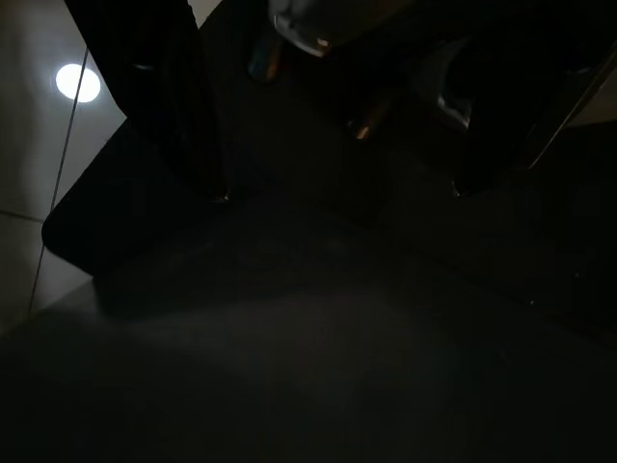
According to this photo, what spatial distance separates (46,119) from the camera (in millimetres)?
584

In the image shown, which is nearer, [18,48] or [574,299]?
[18,48]

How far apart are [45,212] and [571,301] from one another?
3.676ft

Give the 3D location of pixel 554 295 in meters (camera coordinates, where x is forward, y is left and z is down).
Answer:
(0.915, -0.589, 0.132)

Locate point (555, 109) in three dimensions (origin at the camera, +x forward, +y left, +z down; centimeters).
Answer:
(7.4, -4.8, -2.6)

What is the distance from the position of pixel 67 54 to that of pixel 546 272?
104.4 centimetres

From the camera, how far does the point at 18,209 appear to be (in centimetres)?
59.9

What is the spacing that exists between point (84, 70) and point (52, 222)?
24.4cm

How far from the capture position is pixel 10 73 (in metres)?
0.56

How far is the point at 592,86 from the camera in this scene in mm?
66

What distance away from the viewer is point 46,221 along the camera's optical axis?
0.61 meters

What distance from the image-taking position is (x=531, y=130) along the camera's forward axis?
0.09 m

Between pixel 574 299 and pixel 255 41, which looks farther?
pixel 574 299

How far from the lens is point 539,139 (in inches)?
4.26

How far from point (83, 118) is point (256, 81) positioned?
281mm

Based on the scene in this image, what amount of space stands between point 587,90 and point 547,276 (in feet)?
3.23

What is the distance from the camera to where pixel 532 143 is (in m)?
0.11

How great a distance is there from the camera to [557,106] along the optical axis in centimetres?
7.3

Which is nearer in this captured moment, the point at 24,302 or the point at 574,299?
the point at 24,302

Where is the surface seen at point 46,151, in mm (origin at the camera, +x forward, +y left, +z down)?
(592, 412, -139)

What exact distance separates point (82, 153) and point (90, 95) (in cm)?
9.1
